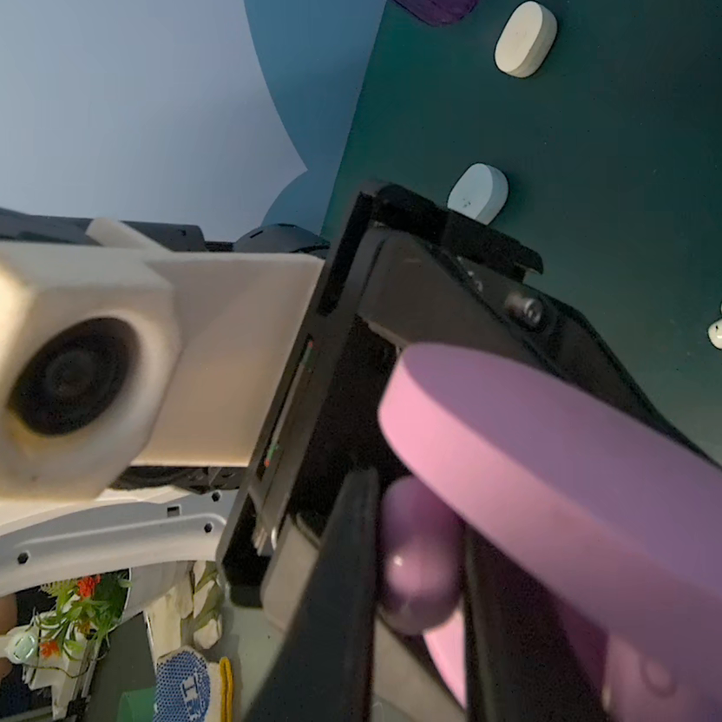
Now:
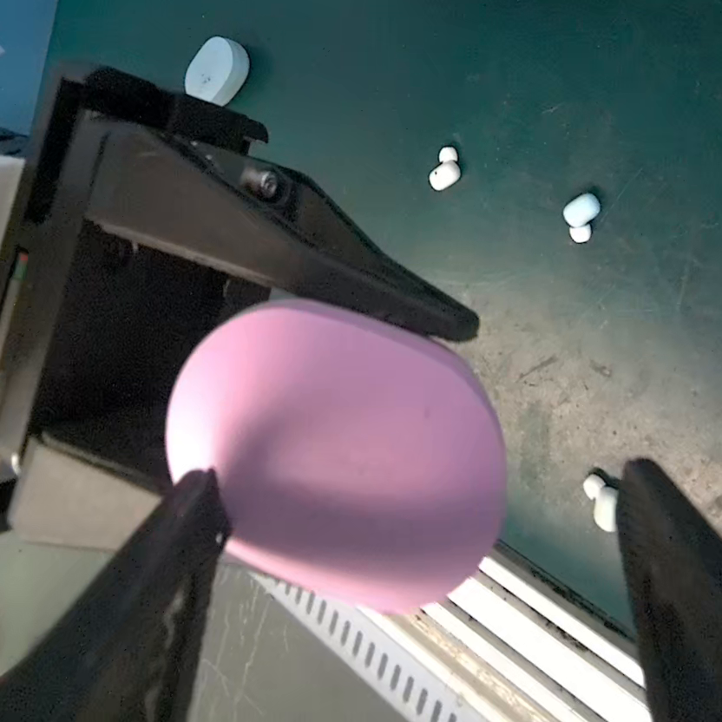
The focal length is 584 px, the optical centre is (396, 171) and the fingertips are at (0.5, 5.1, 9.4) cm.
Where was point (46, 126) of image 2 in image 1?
[342, 232]
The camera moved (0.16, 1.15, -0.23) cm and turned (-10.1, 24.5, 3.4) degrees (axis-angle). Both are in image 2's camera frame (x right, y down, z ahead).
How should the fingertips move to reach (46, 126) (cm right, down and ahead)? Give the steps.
Match in image 1: (342, 232)
Lens distortion: small, but non-square pixels can throw off triangulation
Depth ≈ 13.7 cm
Right of the camera = (x - centre x) × depth / focal length = (46 - 396) × 13.7 / 584 = -8.2 cm
Down from the camera = (y - centre y) × depth / focal length = (126 - 171) × 13.7 / 584 = -1.1 cm
Offset = (right, down, depth) - fingertips = (-8.2, -1.1, 13.7) - (0.5, 5.1, 9.4) = (-8.7, -6.2, 4.3) cm
If I closed now, would that point be between the fingertips? no
